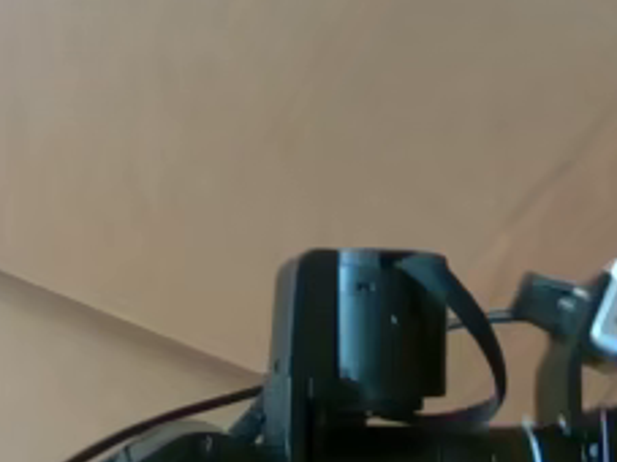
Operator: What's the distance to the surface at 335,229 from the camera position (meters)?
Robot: about 0.910 meters
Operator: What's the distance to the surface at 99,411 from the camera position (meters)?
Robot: about 1.118 meters
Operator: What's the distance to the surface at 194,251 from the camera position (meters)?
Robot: about 0.992 meters
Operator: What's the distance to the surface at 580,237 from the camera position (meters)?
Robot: about 0.685 meters
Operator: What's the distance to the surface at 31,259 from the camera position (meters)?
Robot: about 1.074 meters
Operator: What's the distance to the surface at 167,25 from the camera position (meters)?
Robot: about 0.767 meters
